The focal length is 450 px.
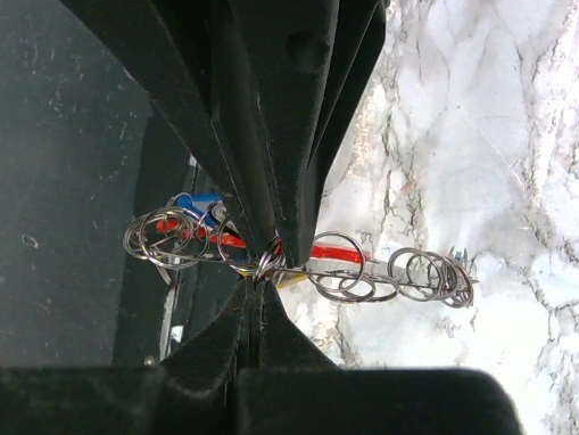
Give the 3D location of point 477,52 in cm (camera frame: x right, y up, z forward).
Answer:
(13.1, 11.5, 31.8)

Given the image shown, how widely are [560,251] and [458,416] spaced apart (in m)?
0.316

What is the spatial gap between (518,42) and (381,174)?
126 millimetres

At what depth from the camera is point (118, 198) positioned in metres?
0.432

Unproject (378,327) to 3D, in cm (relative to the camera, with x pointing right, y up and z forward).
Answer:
(6.8, -8.4, 34.3)

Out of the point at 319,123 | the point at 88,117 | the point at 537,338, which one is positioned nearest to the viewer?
the point at 319,123

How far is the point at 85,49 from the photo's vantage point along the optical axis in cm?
44.7

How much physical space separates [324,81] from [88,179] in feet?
1.355

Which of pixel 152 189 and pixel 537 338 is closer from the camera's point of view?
pixel 537 338

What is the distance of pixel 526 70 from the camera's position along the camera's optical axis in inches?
12.08

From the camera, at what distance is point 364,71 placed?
14.2cm

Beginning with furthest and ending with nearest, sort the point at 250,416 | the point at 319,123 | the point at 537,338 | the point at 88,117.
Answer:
the point at 88,117, the point at 537,338, the point at 319,123, the point at 250,416

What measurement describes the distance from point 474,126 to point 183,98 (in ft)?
0.888

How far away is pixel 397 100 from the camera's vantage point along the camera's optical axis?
0.338m

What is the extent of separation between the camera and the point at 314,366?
3.08 inches

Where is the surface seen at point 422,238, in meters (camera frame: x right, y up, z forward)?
(0.098, -0.016, 0.331)

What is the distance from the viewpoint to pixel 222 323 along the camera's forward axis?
103mm

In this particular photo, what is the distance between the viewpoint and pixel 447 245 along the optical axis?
1.066ft

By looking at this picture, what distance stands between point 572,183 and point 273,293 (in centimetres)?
25.6

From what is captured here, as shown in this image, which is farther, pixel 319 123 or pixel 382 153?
pixel 382 153

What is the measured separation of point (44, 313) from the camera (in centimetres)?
47.1

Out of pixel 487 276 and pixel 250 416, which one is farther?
pixel 487 276

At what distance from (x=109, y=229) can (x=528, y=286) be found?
1.203 feet
